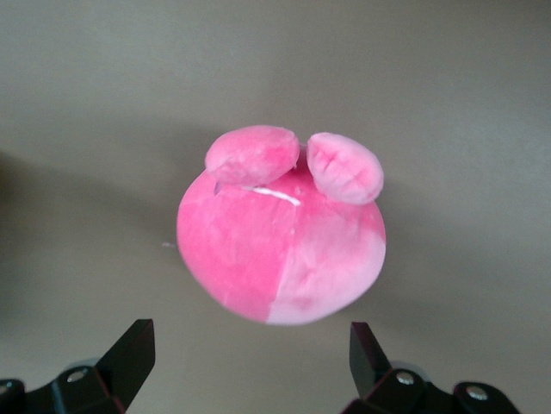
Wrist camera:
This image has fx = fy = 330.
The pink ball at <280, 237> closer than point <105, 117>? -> yes
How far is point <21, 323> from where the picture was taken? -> 16.4 in
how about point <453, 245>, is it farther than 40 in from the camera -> no
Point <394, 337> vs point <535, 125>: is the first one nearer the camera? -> no
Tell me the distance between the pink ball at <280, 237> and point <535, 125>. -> 11.9 in
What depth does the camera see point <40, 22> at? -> 13.2 in
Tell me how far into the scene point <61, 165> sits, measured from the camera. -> 14.5 in
